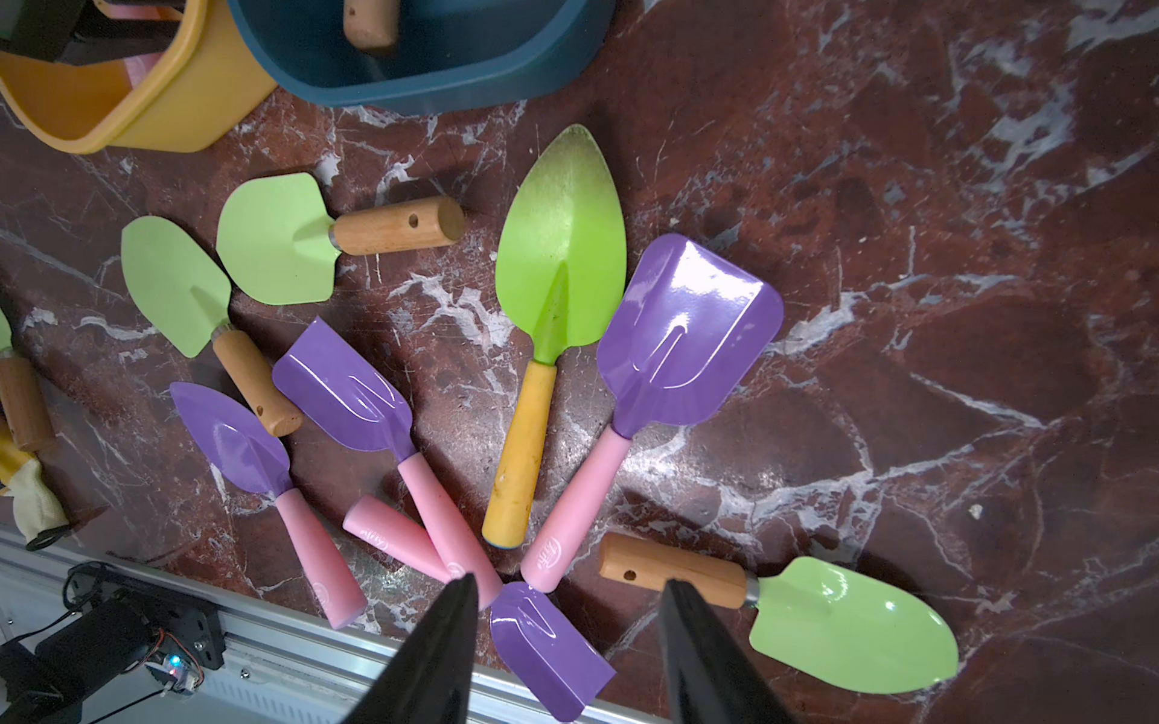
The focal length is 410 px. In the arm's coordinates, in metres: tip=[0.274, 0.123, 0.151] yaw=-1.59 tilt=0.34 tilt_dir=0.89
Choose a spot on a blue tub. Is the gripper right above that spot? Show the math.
Blue tub: pixel (541, 36)
Where the gripper would land: (637, 398)
Gap right in the image ≈ -0.034 m
Gap up in the image ≈ 0.140 m
Image right, in the arm's axes = (cos(yaw), sin(yaw)) = (cos(-1.59), sin(-1.59)) = (-0.019, -1.000)
Image up, in the arm's axes = (-sin(yaw), cos(yaw)) = (1.000, -0.019)
Move = gap right × image right + gap up × image up = -0.034 × (-0.019, -1.000) + 0.140 × (1.000, -0.019) = (0.141, 0.031) m
New position = tip + move = (0.274, 0.123) + (0.141, 0.031) = (0.415, 0.154) m
Distance to move = √(0.141² + 0.031²) = 0.144 m
Lined up (within 0.02 m)? 0.144 ≥ 0.02, so no
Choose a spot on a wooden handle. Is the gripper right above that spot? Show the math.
Wooden handle: pixel (416, 224)
Where the gripper would land: (637, 398)
Gap right in the image ≈ -0.115 m
Gap up in the image ≈ 0.085 m
Image right, in the arm's axes = (cos(yaw), sin(yaw)) = (cos(-1.59), sin(-1.59)) = (-0.019, -1.000)
Image up, in the arm's axes = (-sin(yaw), cos(yaw)) = (1.000, -0.019)
Move = gap right × image right + gap up × image up = -0.115 × (-0.019, -1.000) + 0.085 × (1.000, -0.019) = (0.087, 0.113) m
New position = tip + move = (0.274, 0.123) + (0.087, 0.113) = (0.361, 0.236) m
Distance to move = √(0.087² + 0.113²) = 0.143 m
Lined up (within 0.02 m)? 0.143 ≥ 0.02, so no
